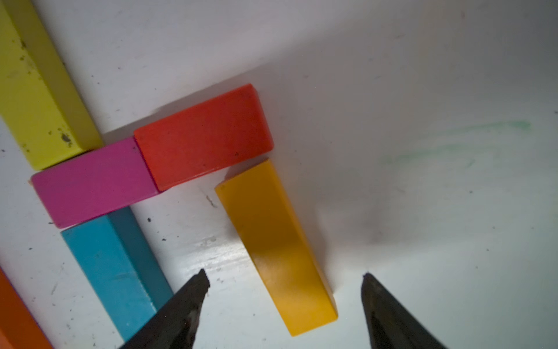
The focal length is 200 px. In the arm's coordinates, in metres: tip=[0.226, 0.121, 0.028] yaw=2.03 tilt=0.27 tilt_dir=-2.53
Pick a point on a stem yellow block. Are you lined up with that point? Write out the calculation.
Stem yellow block: at (252, 195)
Where the gripper would land: (279, 277)
Error right in the picture ≈ -0.013 m
Error up in the picture ≈ 0.041 m
Picture right, in the arm's axes = (cos(yaw), sin(yaw)) = (cos(2.03), sin(2.03)) = (-0.443, 0.896)
Picture up, in the arm's axes = (-sin(yaw), cos(yaw)) = (-0.896, -0.443)
Move = error right × picture right + error up × picture up = -0.013 × (-0.443, 0.896) + 0.041 × (-0.896, -0.443) = (-0.031, -0.030) m
New position = tip + move = (0.226, 0.121) + (-0.031, -0.030) = (0.195, 0.091) m
Length of the move = √((-0.031)² + (-0.030)²) = 0.043 m
Lined up (within 0.02 m)? 0.043 ≥ 0.02, so no
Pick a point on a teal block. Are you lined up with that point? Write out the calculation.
Teal block: at (107, 244)
Where the gripper would land: (279, 277)
Error right in the picture ≈ -0.089 m
Error up in the picture ≈ 0.014 m
Picture right, in the arm's axes = (cos(yaw), sin(yaw)) = (cos(2.03), sin(2.03)) = (-0.443, 0.896)
Picture up, in the arm's axes = (-sin(yaw), cos(yaw)) = (-0.896, -0.443)
Move = error right × picture right + error up × picture up = -0.089 × (-0.443, 0.896) + 0.014 × (-0.896, -0.443) = (0.027, -0.086) m
New position = tip + move = (0.226, 0.121) + (0.027, -0.086) = (0.253, 0.035) m
Length of the move = √(0.027² + (-0.086)²) = 0.090 m
Lined up (within 0.02 m)? 0.090 ≥ 0.02, so no
